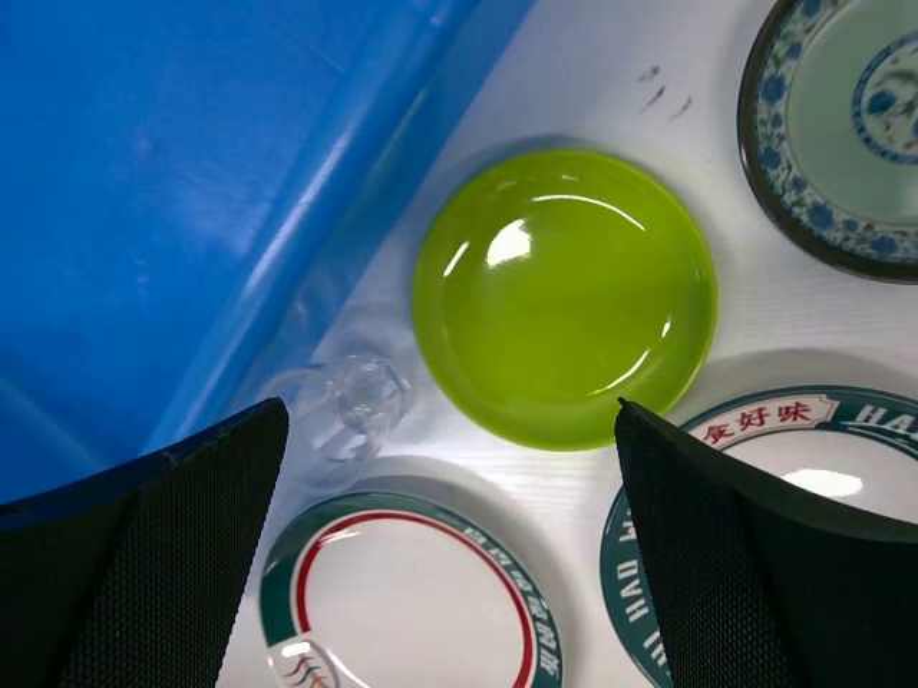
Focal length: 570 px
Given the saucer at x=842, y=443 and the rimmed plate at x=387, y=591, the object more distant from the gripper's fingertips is the rimmed plate.
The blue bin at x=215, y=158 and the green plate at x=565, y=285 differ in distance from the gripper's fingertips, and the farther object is the blue bin.
